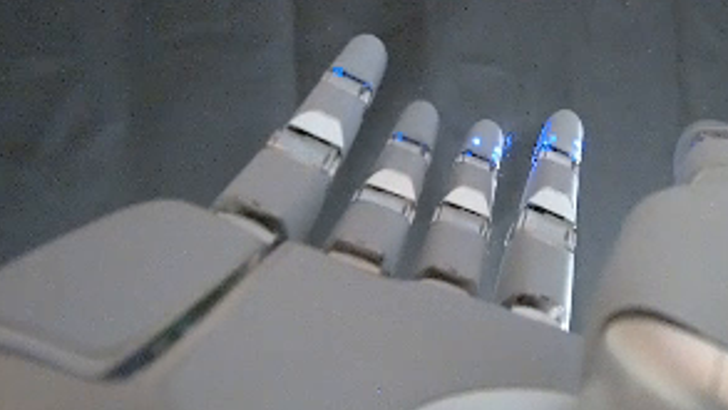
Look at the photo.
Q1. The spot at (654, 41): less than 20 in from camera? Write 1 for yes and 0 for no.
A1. 1

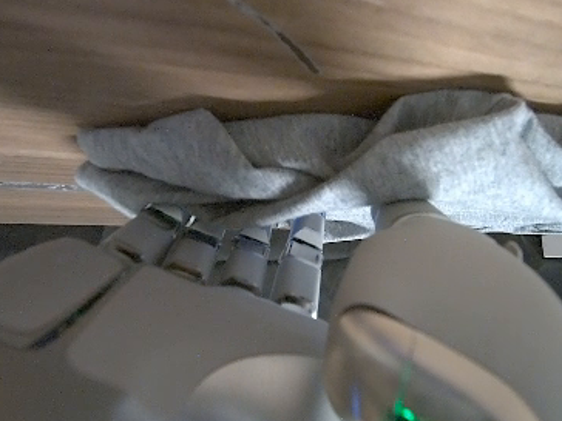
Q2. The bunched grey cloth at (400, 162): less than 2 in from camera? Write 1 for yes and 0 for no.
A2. 0

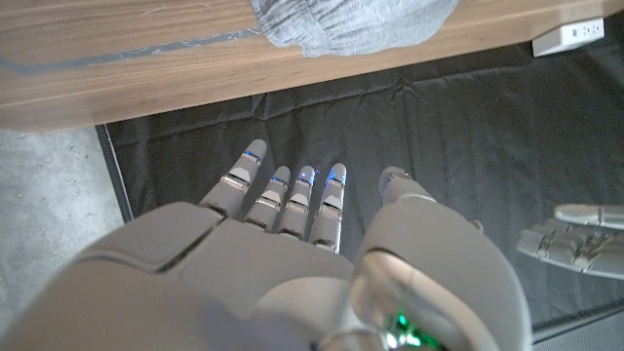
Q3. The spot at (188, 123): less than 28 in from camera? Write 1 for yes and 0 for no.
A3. 1

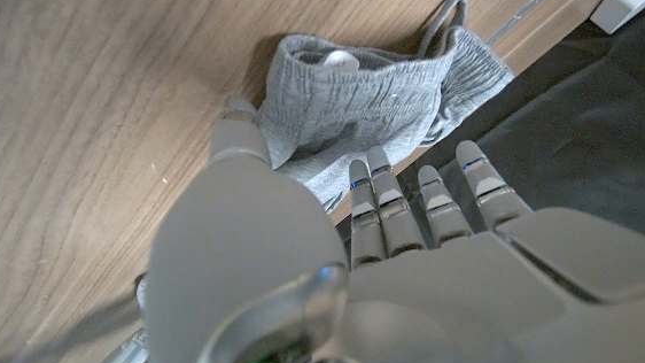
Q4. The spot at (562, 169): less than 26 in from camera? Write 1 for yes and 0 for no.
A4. 1

